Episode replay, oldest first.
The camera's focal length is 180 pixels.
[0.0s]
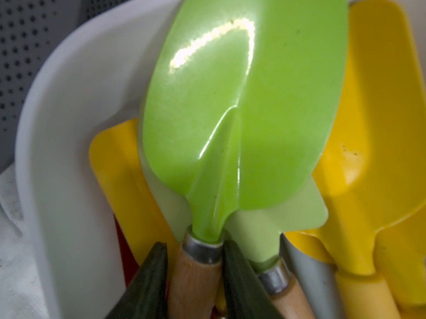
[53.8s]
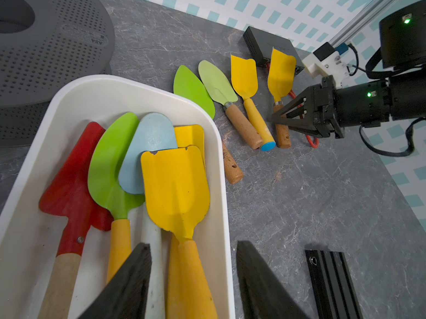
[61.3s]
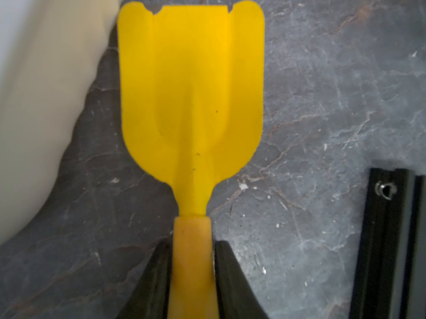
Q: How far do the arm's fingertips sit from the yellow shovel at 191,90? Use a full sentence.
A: Measured at the fingertips, my distance to the yellow shovel at 191,90 is 8.1 cm.
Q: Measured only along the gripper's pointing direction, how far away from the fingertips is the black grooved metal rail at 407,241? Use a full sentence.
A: The approach depth from the fingertips to the black grooved metal rail at 407,241 is about 1.1 cm.
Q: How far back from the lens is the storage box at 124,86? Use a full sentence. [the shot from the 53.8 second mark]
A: The storage box at 124,86 lies at roughly 18.8 cm from the camera.
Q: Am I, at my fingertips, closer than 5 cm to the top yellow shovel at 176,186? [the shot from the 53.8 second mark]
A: No.
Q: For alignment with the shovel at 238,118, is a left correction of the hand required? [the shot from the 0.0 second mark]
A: No.
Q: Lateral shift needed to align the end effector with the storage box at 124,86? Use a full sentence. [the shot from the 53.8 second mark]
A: The lateral shift required before the jaws line up with the storage box at 124,86 is 6.8 cm to the left.
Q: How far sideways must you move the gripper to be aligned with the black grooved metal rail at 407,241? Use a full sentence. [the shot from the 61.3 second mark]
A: The arm's lateral step to align the jaws with the black grooved metal rail at 407,241 is 12.7 cm to the right.
